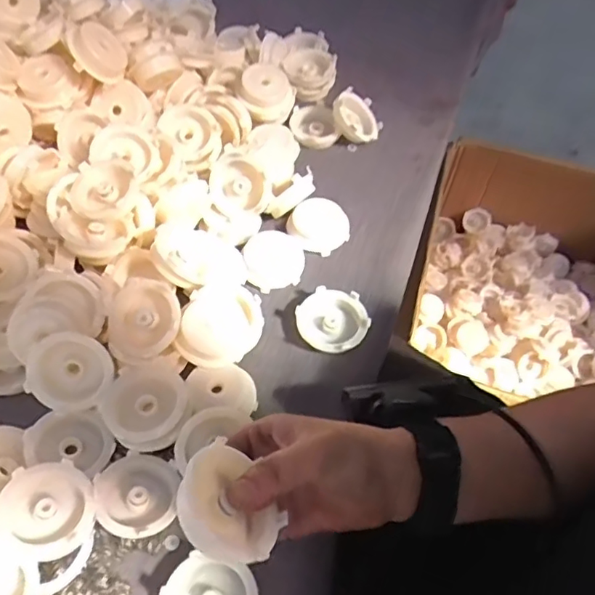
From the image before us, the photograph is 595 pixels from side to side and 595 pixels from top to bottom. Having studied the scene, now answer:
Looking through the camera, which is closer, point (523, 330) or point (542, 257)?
point (523, 330)

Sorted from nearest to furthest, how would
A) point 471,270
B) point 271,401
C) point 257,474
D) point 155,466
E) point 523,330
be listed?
point 257,474, point 155,466, point 271,401, point 523,330, point 471,270

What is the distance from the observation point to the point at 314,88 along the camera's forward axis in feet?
1.935

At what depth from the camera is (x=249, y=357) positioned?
42.3 cm

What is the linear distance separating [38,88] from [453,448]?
0.442 meters

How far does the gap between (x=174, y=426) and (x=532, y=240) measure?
0.967m

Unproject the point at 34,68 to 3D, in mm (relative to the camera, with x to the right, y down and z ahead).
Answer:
(-224, -195, 472)

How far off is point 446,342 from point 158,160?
0.607m

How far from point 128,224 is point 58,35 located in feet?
0.611

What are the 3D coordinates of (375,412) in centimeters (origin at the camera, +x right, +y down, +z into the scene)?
(4.8, 7.0, 33.8)

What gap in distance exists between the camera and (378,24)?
71.6 centimetres

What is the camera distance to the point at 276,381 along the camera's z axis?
41.7 centimetres

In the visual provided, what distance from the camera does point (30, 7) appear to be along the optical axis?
51.1cm

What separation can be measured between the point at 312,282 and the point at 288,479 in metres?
0.224

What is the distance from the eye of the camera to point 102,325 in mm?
397

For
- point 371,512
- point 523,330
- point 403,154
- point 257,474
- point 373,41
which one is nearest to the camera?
point 257,474

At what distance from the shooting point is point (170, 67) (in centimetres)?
51.0

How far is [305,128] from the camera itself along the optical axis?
0.569m

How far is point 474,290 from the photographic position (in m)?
0.988

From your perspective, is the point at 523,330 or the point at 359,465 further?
the point at 523,330

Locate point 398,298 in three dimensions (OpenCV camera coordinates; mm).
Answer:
(86, 1, 469)

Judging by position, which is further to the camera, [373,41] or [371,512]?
[373,41]

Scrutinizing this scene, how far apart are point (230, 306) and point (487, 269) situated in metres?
0.783
